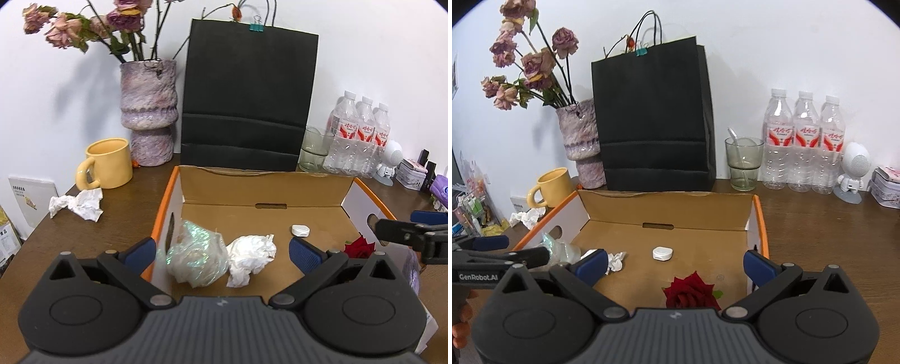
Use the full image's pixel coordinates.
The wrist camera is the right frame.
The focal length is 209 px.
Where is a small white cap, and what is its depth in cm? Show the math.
Location: (662, 254)
Edge pixels: (652, 252), (672, 255)
Size in pixels = √((672 - 652)² + (255 - 252)²) = 20 px
Physical size ≈ 3.0 cm
Distance = focal length · physical size / size in pixels = 209 · 3.0 / 20 = 31.4 cm
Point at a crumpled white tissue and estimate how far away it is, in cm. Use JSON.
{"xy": [615, 260], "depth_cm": 28.7}
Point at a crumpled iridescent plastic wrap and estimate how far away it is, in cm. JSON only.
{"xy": [560, 247], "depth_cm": 26.6}
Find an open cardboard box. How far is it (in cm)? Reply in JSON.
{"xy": [667, 204], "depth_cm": 34.4}
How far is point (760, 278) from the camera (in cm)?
10.5
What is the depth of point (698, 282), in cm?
20.6
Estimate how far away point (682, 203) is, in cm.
33.6
